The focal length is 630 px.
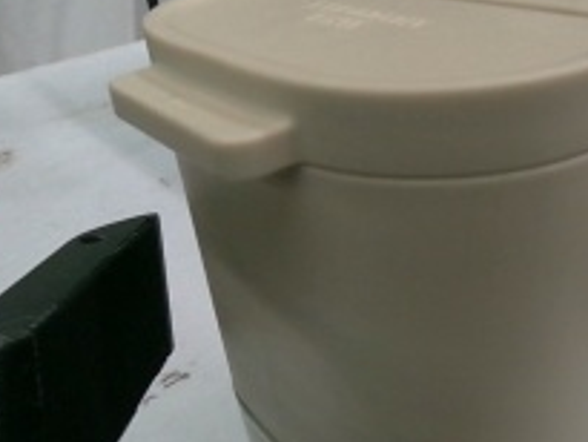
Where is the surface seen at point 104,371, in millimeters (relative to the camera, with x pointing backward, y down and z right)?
(-82, 19, -23)

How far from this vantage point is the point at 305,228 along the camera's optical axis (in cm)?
4.8

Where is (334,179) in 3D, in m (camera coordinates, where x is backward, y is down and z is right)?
(-0.043, -0.003, 0.003)

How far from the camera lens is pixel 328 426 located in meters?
0.061

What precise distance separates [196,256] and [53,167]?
0.142 meters

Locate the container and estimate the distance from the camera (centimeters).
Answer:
(448, 251), 4.3 centimeters

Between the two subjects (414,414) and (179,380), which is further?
(179,380)

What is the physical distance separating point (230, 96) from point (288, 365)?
27 millimetres

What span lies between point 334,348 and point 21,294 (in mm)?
41

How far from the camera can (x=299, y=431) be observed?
6.7 centimetres

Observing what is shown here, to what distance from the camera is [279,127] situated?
43 mm

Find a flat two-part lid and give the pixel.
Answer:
(448,21)

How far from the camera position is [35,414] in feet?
0.228

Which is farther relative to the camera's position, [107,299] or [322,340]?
[107,299]

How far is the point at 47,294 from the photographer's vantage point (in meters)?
0.075

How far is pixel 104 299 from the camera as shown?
8.1cm

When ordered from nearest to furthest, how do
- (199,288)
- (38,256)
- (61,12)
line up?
(199,288)
(38,256)
(61,12)

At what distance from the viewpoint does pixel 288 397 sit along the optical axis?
6.5 cm
